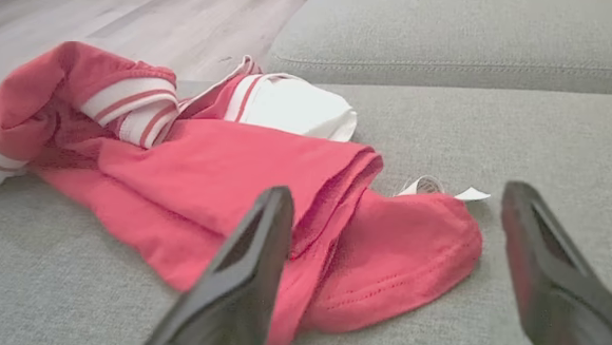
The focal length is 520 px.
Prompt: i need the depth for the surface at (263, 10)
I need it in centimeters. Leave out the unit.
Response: 194.7

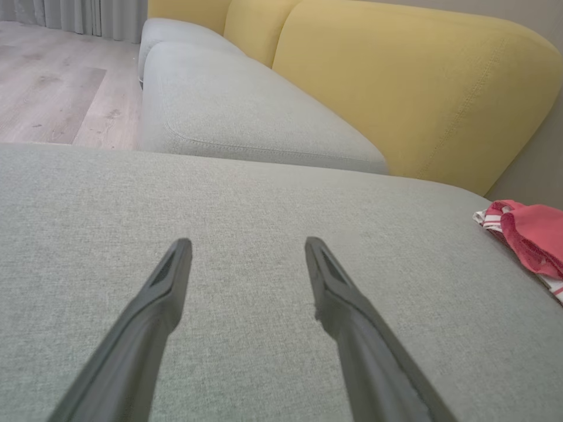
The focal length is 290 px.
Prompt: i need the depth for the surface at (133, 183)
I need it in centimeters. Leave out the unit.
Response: 26.4

